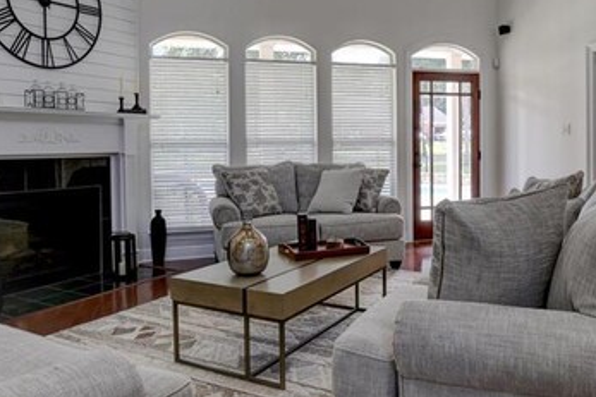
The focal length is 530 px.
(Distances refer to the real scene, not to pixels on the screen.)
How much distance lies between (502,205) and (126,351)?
228 cm

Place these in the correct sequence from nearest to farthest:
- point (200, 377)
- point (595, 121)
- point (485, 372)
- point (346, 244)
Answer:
1. point (485, 372)
2. point (200, 377)
3. point (346, 244)
4. point (595, 121)

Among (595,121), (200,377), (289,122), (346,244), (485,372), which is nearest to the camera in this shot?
(485,372)

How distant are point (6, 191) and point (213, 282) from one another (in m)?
2.49

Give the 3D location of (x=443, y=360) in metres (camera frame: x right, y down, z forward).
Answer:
(0.44, 0.47, 1.61)

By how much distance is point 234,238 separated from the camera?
116 inches

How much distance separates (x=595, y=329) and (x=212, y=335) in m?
2.31

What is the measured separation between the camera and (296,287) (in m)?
2.65

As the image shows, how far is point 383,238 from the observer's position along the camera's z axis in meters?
4.91

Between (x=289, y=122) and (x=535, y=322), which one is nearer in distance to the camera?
(x=535, y=322)

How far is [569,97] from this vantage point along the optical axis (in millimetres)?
5328

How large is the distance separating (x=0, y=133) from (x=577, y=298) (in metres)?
4.08

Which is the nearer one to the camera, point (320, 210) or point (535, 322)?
point (535, 322)

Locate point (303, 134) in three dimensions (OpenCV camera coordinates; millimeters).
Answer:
(68, -737, 6044)

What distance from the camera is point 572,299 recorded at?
1.68 metres

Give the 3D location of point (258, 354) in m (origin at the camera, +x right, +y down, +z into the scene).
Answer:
(-0.21, 0.85, 3.05)

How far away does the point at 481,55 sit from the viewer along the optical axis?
641 cm

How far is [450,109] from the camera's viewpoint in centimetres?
647

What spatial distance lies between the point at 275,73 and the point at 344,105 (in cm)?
88

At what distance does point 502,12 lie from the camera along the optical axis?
20.7 feet

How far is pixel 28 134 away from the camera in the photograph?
4.35 m

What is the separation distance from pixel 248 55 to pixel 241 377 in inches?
154

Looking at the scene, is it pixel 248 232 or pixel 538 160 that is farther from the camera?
pixel 538 160
